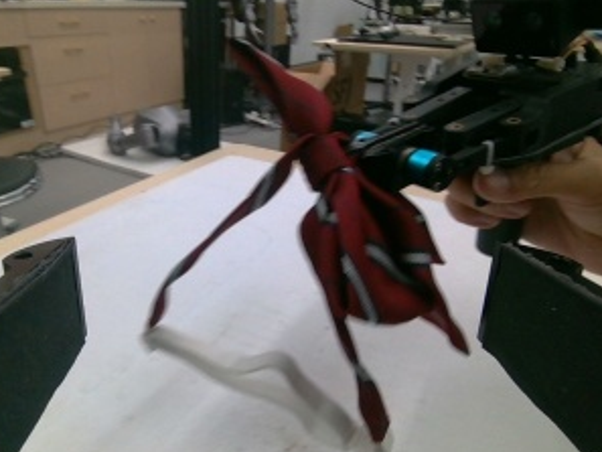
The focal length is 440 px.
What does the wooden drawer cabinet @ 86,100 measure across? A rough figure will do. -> 0.26 meters
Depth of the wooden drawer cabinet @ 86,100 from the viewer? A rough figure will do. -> 2.97 meters
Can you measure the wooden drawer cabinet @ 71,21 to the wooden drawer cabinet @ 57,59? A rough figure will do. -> 0.25 meters
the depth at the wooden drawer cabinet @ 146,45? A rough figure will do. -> 3.25 meters
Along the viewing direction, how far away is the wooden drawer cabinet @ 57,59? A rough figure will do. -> 2.72 meters
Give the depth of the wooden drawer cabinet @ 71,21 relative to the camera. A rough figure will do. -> 2.71 meters
